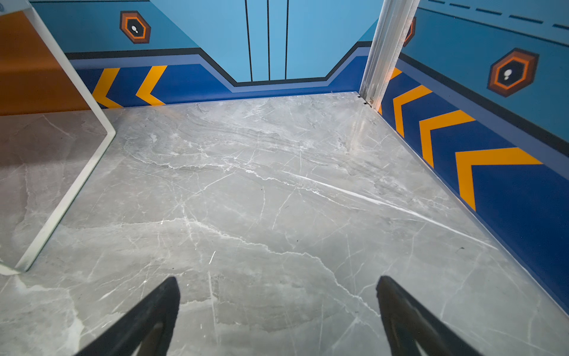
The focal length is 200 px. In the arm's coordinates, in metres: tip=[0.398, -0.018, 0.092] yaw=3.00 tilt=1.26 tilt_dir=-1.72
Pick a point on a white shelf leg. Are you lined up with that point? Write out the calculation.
White shelf leg: at (70, 190)
Going straight down, the gripper lands at: (275, 326)
Offset right in the picture: about -0.241 m
Offset up in the picture: about 0.125 m
Picture right, in the arm's axes = (cos(yaw), sin(yaw)) = (cos(3.00), sin(3.00)) = (-0.990, 0.141)
Picture up, in the arm's axes = (-sin(yaw), cos(yaw)) = (-0.141, -0.990)
Move = offset right * picture right + offset up * picture up = -0.241 * (-0.990, 0.141) + 0.125 * (-0.141, -0.990) = (0.221, -0.158) m
Goal = tip + move = (0.398, -0.018) + (0.221, -0.158) = (0.619, -0.176) m
Distance to move = sqrt(0.221^2 + (-0.158)^2) = 0.272 m
Lined up (within 0.02 m)? 0.272 >= 0.02, so no
